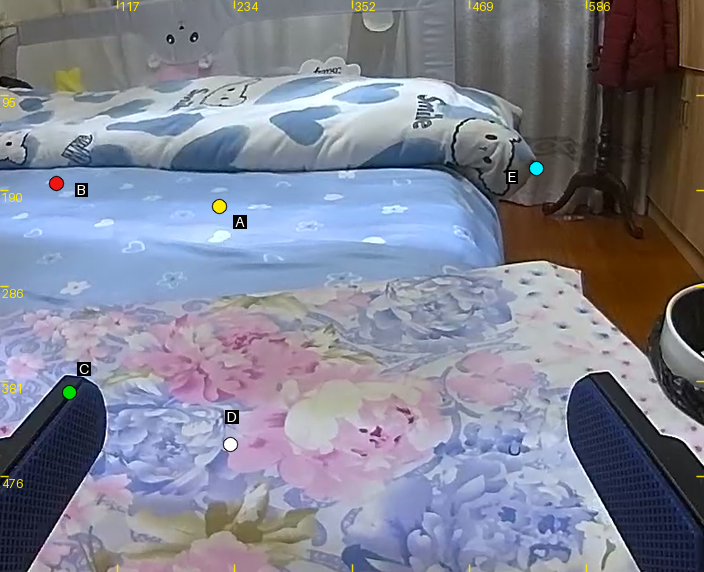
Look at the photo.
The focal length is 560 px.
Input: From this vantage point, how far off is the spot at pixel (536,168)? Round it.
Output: 248 cm
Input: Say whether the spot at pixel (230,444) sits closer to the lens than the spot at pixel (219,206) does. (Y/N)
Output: Y
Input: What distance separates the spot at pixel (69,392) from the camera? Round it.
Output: 9 cm
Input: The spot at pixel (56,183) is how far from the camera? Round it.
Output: 121 cm
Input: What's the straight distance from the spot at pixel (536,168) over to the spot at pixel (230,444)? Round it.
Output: 239 cm
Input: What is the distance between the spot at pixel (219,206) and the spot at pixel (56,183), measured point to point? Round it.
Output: 53 cm
